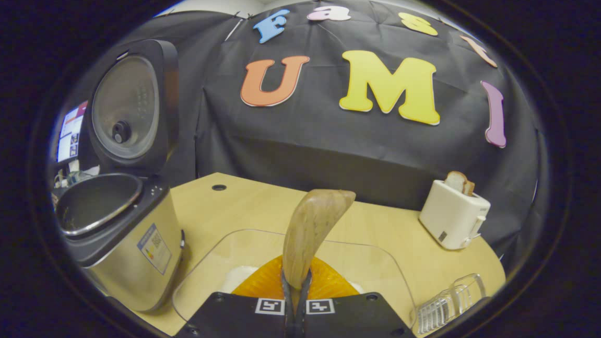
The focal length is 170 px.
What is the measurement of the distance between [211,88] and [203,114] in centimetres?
17.2

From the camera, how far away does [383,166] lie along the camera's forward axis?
21.06 inches

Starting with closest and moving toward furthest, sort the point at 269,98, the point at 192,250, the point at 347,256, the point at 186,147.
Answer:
the point at 192,250, the point at 347,256, the point at 269,98, the point at 186,147

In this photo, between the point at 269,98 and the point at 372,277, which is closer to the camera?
the point at 372,277

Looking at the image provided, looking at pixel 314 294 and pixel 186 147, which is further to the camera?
pixel 186 147

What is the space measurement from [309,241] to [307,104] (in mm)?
620

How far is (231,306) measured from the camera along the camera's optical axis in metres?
0.05

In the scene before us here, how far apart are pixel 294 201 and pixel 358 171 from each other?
0.822 feet

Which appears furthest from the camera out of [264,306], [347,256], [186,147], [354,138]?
[186,147]

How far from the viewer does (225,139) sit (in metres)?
0.79

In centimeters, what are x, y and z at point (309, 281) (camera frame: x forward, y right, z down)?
(8.6, 0.7, 7.9)

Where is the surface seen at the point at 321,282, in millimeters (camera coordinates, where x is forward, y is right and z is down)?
(85, 14, 79)

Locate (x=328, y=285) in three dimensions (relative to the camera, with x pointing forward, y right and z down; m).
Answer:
(0.081, 0.018, 0.079)

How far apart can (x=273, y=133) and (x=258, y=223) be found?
0.44 m

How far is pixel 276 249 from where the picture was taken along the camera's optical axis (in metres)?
0.27

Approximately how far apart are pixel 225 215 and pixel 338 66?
0.69 m

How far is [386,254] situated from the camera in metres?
0.29

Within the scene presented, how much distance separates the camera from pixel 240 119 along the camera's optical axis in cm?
73.3

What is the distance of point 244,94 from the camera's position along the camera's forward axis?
723 millimetres

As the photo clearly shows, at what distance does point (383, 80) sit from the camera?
48.7cm

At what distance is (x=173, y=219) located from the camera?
155mm

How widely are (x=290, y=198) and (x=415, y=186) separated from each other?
1.436 feet

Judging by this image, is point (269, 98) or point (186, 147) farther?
point (186, 147)
